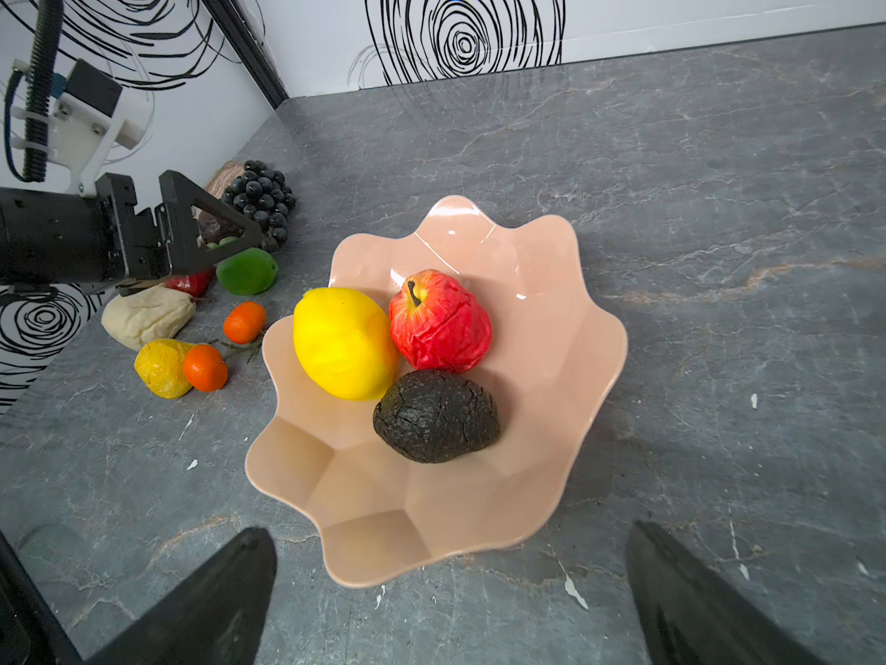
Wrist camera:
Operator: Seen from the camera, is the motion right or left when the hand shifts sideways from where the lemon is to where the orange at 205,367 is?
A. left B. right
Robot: A.
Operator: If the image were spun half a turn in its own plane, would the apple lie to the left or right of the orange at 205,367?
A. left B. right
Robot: A.
